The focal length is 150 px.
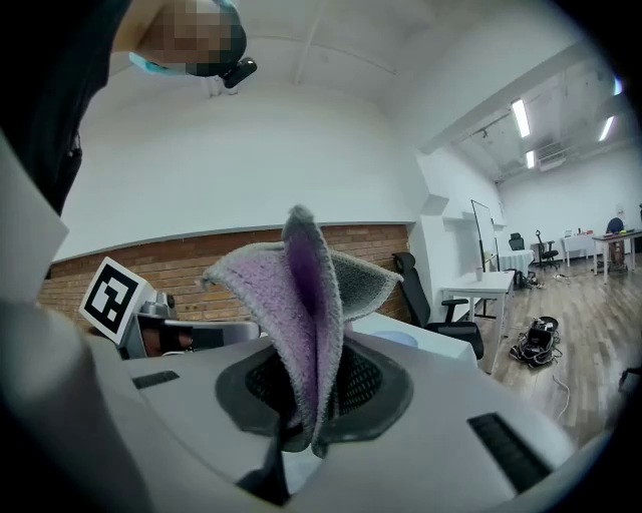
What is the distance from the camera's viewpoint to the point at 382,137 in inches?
49.97

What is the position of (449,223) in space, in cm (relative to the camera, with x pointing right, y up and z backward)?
(161.8, 37.5, -153.7)

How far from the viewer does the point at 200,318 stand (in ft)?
2.578

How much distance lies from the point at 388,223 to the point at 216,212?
129.8cm

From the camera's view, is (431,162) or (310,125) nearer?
(310,125)

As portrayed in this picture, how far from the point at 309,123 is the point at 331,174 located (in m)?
0.524

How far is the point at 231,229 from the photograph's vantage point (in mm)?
815

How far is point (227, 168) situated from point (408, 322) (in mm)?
1958

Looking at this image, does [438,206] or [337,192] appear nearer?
[337,192]

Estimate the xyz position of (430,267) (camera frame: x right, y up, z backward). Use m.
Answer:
(0.996, -0.118, -1.188)

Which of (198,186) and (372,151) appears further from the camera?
(372,151)

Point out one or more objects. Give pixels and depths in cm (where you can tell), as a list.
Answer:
- plate (401,337): 57.4 cm
- cloth (306,312)

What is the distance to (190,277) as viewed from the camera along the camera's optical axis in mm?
794

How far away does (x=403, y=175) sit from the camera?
1.280 meters

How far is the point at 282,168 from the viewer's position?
917mm

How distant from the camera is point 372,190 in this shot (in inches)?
44.87

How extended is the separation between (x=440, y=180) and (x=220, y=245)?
1991 millimetres

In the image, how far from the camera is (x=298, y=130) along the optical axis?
3.222ft
